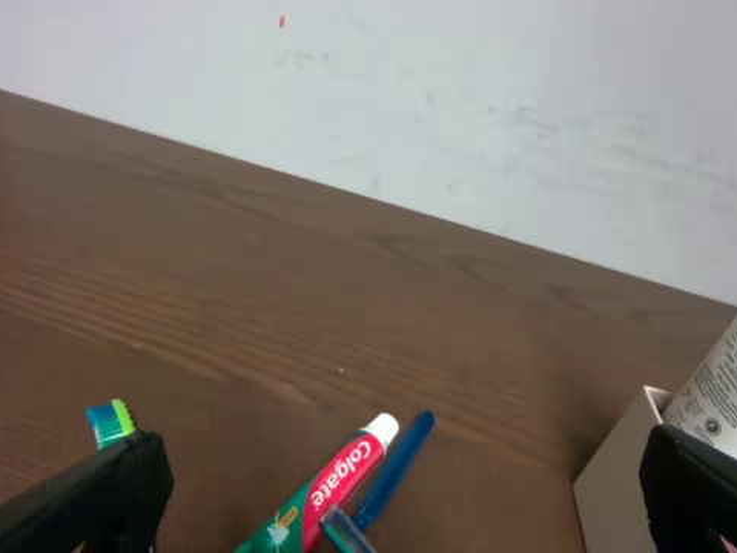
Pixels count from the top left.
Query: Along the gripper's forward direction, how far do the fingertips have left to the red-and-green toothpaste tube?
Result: ~4.9 inches
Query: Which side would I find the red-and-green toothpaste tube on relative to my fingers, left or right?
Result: Left
